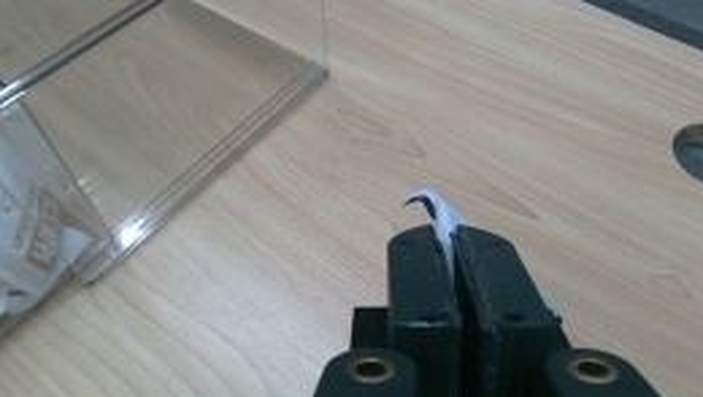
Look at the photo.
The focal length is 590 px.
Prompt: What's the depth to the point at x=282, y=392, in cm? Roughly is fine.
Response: 25 cm.

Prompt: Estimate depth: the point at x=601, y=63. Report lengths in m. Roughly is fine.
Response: 0.37 m.

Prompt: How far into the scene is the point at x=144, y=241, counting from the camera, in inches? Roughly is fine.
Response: 12 in.

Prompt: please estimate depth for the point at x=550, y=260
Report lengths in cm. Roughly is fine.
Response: 29 cm.

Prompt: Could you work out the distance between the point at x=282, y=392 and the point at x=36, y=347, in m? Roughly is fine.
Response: 0.12 m.

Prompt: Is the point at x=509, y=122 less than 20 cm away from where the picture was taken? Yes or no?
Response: No.

